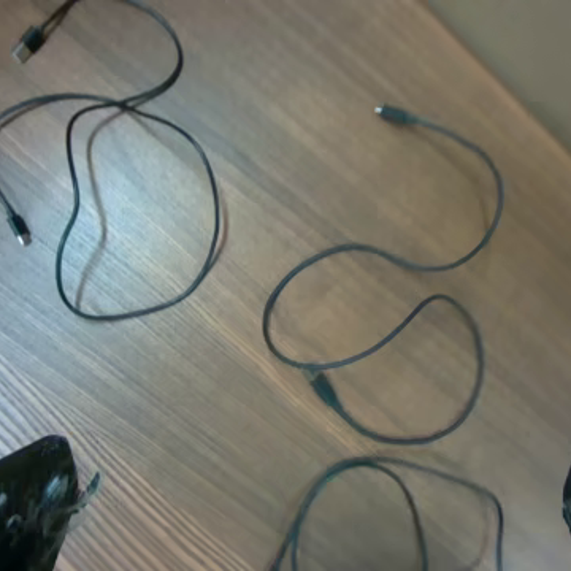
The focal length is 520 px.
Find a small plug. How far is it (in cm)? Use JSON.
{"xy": [32, 40], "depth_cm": 43.3}
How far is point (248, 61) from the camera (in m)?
0.476
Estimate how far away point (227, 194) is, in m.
0.456
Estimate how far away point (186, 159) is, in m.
0.452
